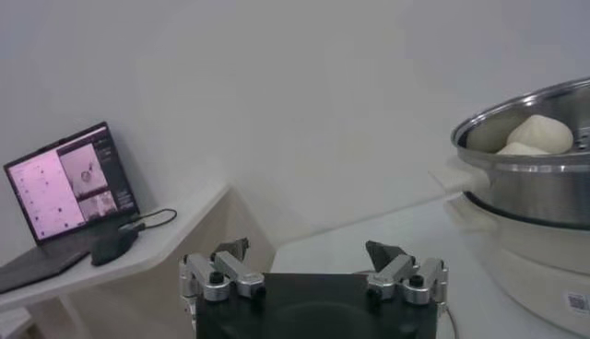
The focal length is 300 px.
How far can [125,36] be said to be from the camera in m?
0.70

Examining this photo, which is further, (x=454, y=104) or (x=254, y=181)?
(x=254, y=181)

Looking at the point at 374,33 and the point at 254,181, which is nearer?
the point at 374,33

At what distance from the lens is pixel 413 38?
0.63 metres

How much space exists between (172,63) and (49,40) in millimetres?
316

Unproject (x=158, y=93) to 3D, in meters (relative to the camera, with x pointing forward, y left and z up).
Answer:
(0.733, 0.336, 0.187)

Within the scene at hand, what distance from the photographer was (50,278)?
0.54 metres

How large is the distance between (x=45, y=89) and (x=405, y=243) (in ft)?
3.08

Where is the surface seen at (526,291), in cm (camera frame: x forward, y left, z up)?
(35.2, -27.0, -14.2)

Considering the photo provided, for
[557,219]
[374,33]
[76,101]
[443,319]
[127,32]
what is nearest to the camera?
[557,219]

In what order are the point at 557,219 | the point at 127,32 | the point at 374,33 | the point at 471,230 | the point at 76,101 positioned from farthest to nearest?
the point at 76,101, the point at 127,32, the point at 374,33, the point at 471,230, the point at 557,219

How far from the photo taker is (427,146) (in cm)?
69.1

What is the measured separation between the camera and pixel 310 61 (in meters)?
0.67

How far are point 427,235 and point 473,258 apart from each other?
110 millimetres

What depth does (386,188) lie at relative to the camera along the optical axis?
728 mm

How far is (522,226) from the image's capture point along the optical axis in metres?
0.31

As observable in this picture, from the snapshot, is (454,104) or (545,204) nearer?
(545,204)

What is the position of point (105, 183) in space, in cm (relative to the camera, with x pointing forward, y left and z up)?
(76.2, 48.4, -3.3)

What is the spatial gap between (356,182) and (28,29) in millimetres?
874

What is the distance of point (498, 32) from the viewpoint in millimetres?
612

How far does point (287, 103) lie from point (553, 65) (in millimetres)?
559

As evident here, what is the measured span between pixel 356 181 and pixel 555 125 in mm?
395

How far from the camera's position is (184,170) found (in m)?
0.78
